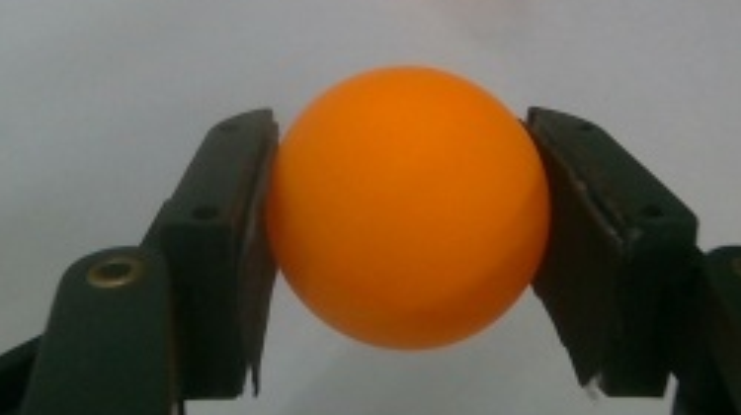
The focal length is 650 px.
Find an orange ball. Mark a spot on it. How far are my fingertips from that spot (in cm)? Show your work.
Where the fingertips would meet: at (393, 164), depth ~ 11.4 cm
Orange ball: at (410, 206), depth ~ 7.0 cm
Forward = object depth - fingertip depth = 7.0 - 11.4 = -4.4 cm
Right of the fingertips ~ -0.2 cm
Down from the fingertips ~ 0.2 cm
Total distance = sqrt(forward**2 + right**2 + down**2) = sqrt((-4.4)**2 + (-0.2)**2 + 0.2**2) = 4.4 cm
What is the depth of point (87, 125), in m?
0.204
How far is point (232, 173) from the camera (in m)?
0.076
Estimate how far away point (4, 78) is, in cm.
21.0
